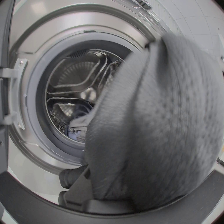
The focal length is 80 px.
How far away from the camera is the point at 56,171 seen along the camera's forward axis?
14.7 cm

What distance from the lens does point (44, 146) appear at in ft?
0.40

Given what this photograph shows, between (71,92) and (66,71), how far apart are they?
0.380 feet

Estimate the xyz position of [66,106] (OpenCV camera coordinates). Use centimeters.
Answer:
(-26.2, -3.4, 38.6)

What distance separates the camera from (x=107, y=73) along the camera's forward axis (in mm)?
415

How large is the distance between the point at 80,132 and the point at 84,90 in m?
0.22

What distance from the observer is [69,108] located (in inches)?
15.81

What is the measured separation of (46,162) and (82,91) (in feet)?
1.15

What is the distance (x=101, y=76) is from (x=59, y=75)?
0.752ft

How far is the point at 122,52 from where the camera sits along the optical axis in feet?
0.48

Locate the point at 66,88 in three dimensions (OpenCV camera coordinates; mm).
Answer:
(-242, -122, 349)

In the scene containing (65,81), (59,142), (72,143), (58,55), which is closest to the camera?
(58,55)

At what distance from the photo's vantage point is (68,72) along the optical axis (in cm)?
32.7

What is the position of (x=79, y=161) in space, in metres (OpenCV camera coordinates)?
(-0.086, 0.135, 0.173)

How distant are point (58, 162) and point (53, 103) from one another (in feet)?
1.10

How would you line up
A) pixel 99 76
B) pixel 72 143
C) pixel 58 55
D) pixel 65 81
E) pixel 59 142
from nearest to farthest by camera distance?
1. pixel 58 55
2. pixel 59 142
3. pixel 72 143
4. pixel 65 81
5. pixel 99 76

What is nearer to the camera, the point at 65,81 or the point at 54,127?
the point at 54,127

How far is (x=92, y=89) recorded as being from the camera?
397 mm

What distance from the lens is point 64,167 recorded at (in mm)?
155

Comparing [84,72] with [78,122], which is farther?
[84,72]

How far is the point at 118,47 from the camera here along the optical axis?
12.9cm

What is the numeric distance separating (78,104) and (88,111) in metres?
0.07

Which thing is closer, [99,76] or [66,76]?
[66,76]
